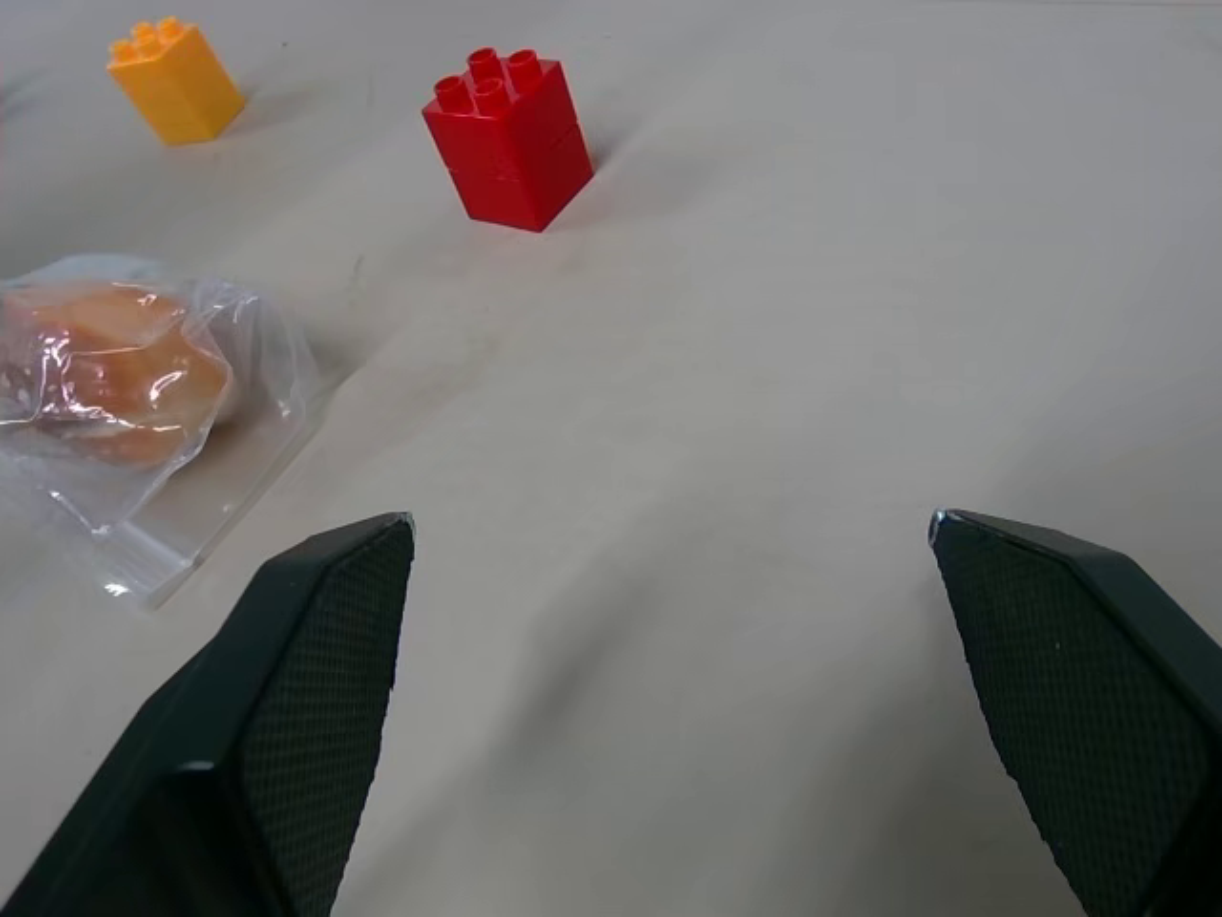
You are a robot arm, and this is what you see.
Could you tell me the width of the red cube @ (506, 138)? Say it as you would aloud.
four centimetres

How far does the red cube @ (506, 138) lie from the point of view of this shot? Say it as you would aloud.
twenty-one centimetres

